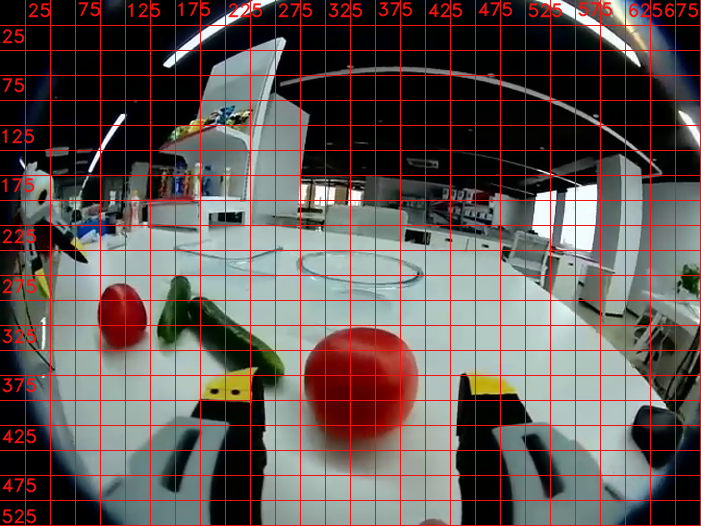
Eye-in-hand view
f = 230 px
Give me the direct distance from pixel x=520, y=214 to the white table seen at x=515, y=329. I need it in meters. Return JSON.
{"estimate_m": 6.87}
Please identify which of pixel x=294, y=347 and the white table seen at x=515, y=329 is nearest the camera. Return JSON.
{"estimate": "pixel x=294, y=347"}
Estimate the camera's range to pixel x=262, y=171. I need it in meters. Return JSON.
{"estimate_m": 2.56}
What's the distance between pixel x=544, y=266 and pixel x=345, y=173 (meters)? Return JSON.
{"estimate_m": 5.05}
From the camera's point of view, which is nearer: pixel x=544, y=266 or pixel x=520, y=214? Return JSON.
{"estimate": "pixel x=544, y=266"}
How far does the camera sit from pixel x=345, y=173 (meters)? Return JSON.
{"estimate_m": 5.65}
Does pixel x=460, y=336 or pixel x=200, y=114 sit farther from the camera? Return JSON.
{"estimate": "pixel x=200, y=114"}
